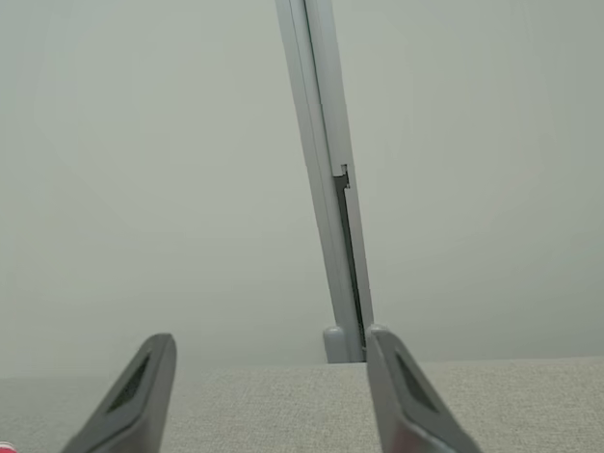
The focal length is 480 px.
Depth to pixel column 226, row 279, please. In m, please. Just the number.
0.798
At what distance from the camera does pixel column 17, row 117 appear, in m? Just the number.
0.775
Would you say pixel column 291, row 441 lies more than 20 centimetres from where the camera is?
yes
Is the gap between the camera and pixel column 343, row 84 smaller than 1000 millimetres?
yes
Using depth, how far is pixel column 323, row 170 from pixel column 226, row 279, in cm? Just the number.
25.0
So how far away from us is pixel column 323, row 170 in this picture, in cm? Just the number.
71.4
